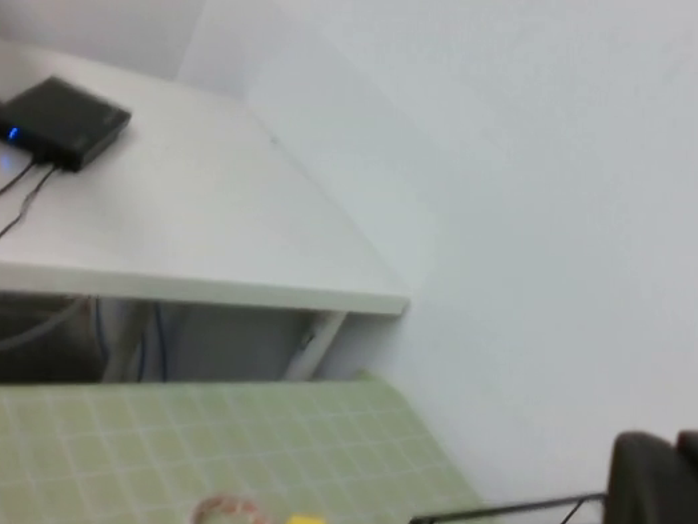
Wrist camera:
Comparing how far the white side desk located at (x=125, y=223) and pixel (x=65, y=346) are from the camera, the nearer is the white side desk located at (x=125, y=223).
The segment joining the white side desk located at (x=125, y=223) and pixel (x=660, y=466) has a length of 35.2 in.
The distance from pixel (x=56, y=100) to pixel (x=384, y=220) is 18.6 in.
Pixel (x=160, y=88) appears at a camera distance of 51.6 in.
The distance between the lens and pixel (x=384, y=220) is 46.7 in.
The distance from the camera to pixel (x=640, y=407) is 33.1 in.
